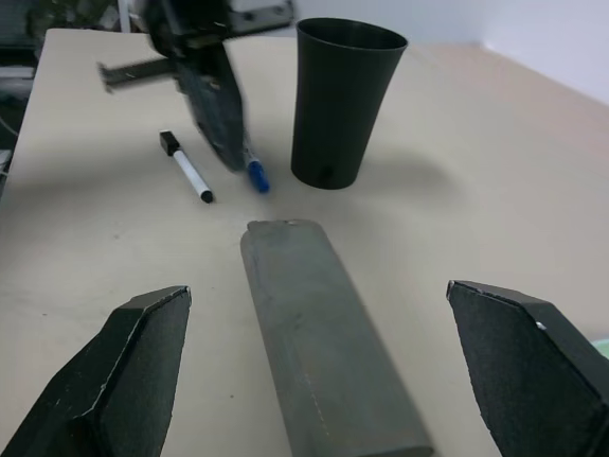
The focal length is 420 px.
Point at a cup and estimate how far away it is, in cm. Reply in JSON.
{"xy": [343, 101], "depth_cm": 28.5}
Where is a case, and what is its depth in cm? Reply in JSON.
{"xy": [329, 350], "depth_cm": 18.7}
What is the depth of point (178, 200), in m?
0.30
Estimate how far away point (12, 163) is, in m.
0.32
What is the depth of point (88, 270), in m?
0.24
